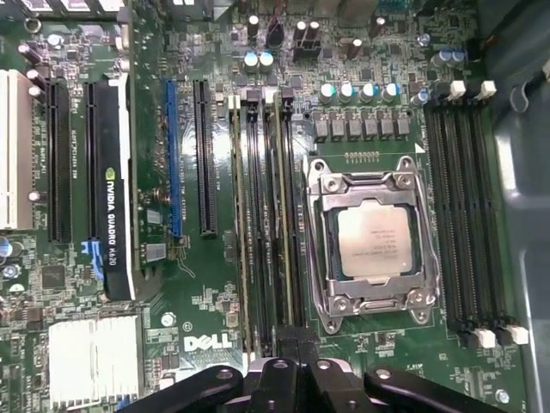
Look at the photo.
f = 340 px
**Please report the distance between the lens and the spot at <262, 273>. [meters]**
0.196 m

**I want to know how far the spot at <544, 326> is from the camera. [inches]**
7.7 in

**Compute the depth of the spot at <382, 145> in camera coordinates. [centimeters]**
21.2 cm

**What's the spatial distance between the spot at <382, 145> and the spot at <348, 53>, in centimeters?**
6.2 cm

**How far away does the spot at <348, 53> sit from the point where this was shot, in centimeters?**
21.3 cm

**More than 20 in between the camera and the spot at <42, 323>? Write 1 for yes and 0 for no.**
0

